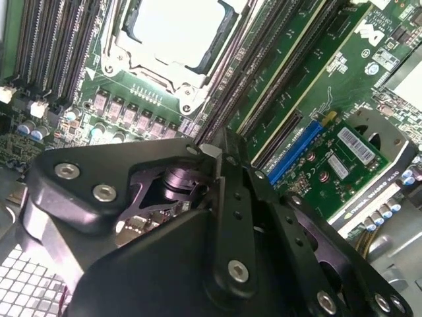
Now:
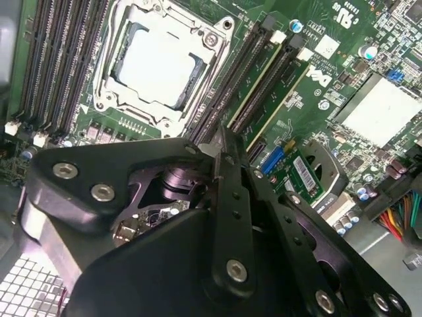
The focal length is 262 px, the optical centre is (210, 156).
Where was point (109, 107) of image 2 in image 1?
[120, 70]
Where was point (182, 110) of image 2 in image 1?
[206, 74]
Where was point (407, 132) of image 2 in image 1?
out of view
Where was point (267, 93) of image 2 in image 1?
[308, 52]
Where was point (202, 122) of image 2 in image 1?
[227, 90]
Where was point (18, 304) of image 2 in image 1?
[11, 303]
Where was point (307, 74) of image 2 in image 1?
[356, 30]
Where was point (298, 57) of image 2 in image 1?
[352, 1]
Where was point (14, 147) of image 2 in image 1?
[9, 121]
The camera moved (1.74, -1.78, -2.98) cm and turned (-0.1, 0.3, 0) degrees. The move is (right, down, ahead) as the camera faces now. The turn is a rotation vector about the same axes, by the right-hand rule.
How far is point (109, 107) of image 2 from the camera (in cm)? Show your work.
In image 1: (120, 70)
Lens distortion: small
Corrected for the turn = (120, 70) rotated by (0.1, -0.3, 0) degrees = (118, 69)
Shift in y = 69 - 107 = -38 px
Pixels from centre = 69 - 156 = -87 px
Depth = (focal length · move down - pixels from centre · move ahead) / shift = (262 · (-1.78) - (-87) · (-2.98)) / (-38) = (-466.36 - 259.26) / (-38) = -725.62 / (-38) = 19.1 cm
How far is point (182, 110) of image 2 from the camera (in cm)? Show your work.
In image 1: (206, 74)
Lens distortion: small
Corrected for the turn = (206, 74) rotated by (0.1, -0.3, 0) degrees = (205, 73)
Shift in y = 73 - 110 = -37 px
Pixels from centre = 73 - 156 = -83 px
Depth = (focal length · move down - pixels from centre · move ahead) / shift = (262 · (-1.78) - (-83) · (-2.98)) / (-37) = (-466.36 - 247.34) / (-37) = -713.7 / (-37) = 19.3 cm
